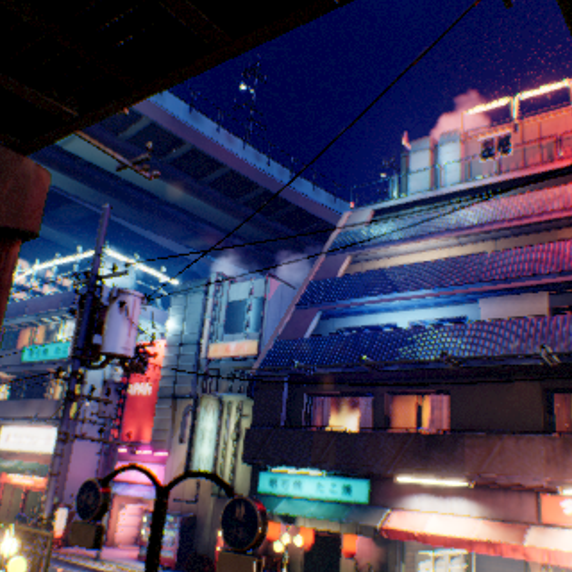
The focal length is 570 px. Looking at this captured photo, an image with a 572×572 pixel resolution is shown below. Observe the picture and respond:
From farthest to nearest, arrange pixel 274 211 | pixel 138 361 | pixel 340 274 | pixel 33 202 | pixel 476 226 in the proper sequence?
1. pixel 274 211
2. pixel 340 274
3. pixel 476 226
4. pixel 138 361
5. pixel 33 202

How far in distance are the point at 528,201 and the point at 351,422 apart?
424 inches

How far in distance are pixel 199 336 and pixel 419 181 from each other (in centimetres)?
1269

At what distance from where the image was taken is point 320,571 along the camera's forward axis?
843 inches

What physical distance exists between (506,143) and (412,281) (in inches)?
372

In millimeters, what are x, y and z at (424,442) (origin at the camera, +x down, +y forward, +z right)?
(4502, 16425, 3939)

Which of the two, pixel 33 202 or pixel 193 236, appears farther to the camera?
pixel 193 236

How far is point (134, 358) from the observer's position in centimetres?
1475

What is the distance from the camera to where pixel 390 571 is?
56.3ft

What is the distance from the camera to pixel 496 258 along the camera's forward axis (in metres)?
20.1

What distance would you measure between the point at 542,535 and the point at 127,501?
20.5 meters

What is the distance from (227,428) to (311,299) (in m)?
6.67

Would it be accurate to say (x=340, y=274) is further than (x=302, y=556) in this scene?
Yes

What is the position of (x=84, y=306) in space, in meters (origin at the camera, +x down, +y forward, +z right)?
(0.52, 13.77, -4.93)

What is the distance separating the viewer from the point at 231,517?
6091mm

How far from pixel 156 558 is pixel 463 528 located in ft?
38.7

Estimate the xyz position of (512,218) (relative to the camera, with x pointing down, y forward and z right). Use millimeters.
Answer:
(-2443, 21645, 8344)

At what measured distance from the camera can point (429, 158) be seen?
27636 mm

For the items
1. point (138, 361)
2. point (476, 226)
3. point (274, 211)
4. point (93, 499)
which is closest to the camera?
point (93, 499)

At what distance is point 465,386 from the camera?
1764 centimetres

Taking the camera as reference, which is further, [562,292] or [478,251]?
[478,251]

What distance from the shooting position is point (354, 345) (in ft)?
64.2

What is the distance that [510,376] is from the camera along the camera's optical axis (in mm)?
17006
